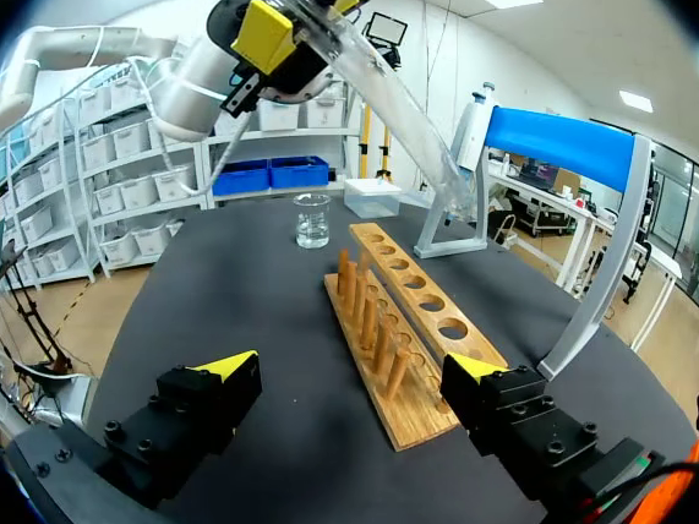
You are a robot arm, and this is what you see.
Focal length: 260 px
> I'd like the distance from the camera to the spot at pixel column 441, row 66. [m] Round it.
2.04 meters
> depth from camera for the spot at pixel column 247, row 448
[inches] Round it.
6 inches
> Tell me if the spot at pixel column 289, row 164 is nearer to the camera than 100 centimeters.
No
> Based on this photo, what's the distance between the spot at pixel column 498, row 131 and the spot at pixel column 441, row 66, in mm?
2695 millimeters
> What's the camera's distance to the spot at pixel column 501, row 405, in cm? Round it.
6 centimeters
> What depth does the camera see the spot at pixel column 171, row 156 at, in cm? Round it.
173 centimeters
